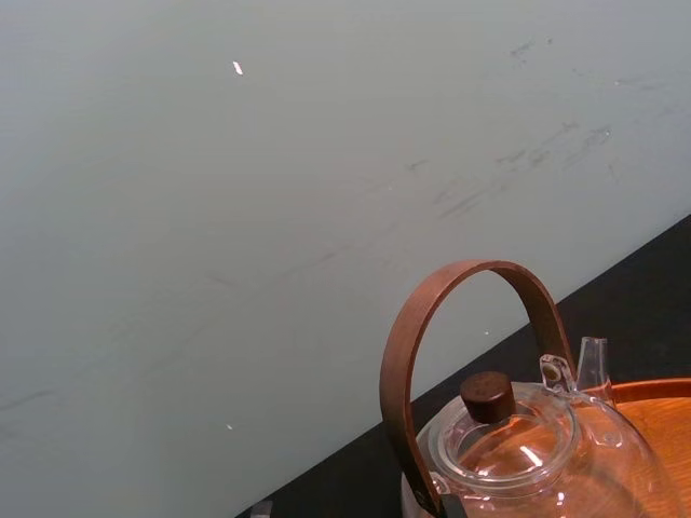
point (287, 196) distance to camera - 37.8 cm.
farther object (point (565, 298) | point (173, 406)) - Point (565, 298).
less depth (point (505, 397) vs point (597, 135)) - Point (505, 397).
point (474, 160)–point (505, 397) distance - 29.4 cm.
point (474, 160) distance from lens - 42.1 cm.
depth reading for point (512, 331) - 46.2 cm.
